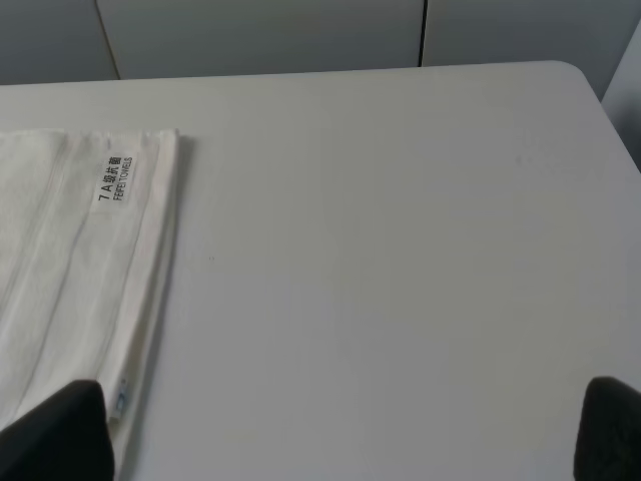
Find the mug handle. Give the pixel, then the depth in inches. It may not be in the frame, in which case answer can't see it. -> can't see it
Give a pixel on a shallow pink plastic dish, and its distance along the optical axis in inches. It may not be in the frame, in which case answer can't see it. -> can't see it
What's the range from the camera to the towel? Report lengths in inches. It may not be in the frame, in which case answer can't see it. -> ~18.9 inches
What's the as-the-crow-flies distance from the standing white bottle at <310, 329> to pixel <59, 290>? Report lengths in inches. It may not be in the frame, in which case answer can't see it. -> can't see it
